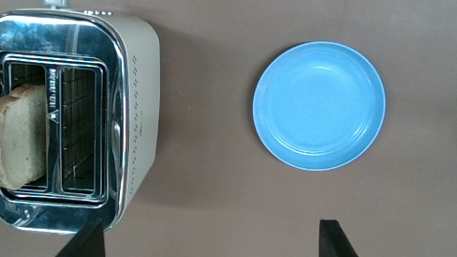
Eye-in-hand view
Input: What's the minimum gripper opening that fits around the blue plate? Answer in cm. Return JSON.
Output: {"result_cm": 20.0}
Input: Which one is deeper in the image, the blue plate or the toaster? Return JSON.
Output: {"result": "blue plate"}
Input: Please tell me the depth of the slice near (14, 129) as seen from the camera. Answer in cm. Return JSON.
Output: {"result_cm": 35.9}
